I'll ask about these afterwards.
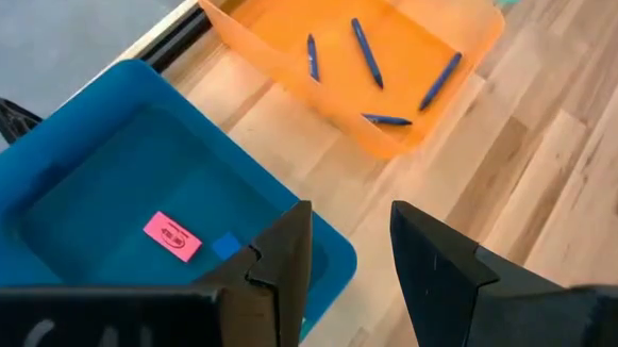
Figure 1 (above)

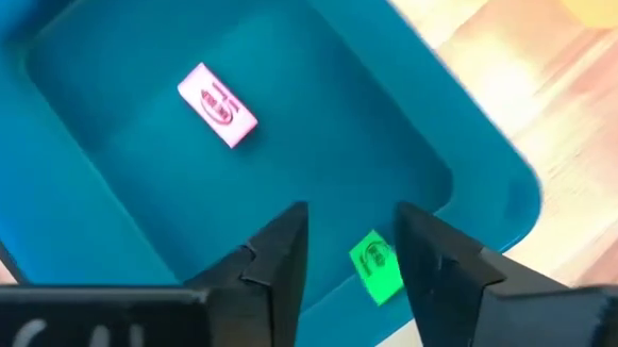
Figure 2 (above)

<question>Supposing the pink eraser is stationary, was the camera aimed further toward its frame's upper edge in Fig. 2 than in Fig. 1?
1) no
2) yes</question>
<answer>1</answer>
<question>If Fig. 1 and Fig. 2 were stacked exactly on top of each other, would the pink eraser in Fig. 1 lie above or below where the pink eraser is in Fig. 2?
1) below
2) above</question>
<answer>1</answer>
